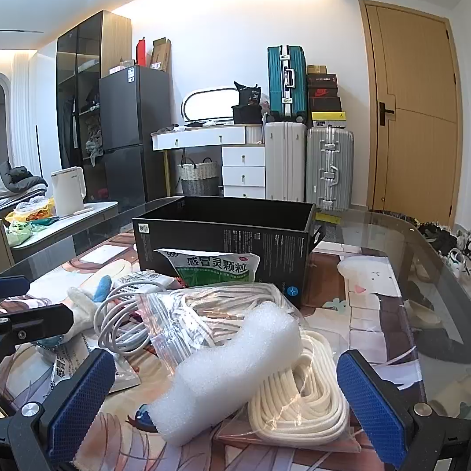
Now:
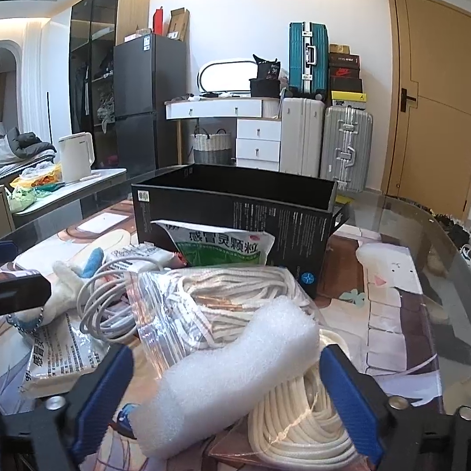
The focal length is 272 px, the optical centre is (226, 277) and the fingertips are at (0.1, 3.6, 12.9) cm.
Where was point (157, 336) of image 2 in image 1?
[167, 343]
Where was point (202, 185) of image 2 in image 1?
[194, 216]
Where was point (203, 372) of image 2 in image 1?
[208, 363]
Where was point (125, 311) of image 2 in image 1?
[135, 329]
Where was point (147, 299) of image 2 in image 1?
[156, 315]
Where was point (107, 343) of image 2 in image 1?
[121, 355]
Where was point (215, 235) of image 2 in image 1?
[209, 259]
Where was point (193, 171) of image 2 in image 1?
[185, 203]
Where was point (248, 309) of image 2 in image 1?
[242, 318]
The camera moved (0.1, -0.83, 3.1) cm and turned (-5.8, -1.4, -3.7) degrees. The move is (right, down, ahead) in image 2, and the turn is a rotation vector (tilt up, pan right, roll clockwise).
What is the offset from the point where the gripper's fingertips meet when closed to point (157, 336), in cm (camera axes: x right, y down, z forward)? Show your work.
Same point in image 1: (167, 343)
Lens distortion: small
With the camera's turn undone = (167, 343) rotated by (5.8, 1.4, 3.7) degrees = (172, 311)
Parallax in y = 311 - 336 = -25 px
Pixels from centre = 311 - 277 = 34 px
Depth = (focal length * move down - pixels from centre * move ahead) / parallax = (272 * (-0.83) - 34 * 3.1) / (-25) = (-225.76 - 105.4) / (-25) = -331.16 / (-25) = 13.2 cm
Right of the camera ~ -3.5 cm
Down from the camera ~ 3.0 cm
Offset = (right, down, depth) - fingertips = (-3.5, 3.0, 13.2) - (0.1, 3.6, 12.9) = (-3.6, -0.6, 0.3) cm
Between the fingers? maybe
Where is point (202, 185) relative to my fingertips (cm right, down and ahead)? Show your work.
Same point in image 1: (194, 216)
Lens distortion: small
With the camera's turn undone = (194, 216) rotated by (5.8, 1.4, 3.7) degrees = (205, 185)
Parallax in x = 205 - 202 = 3 px, too small to triangulate
Depth ~ 32.5 cm
Right of the camera ~ -3.1 cm
Down from the camera ~ -11.5 cm
Offset = (right, down, depth) - fingertips = (-3.1, -11.5, 32.5) - (0.1, 3.6, 12.9) = (-3.2, -15.1, 19.6) cm
Between the fingers? no
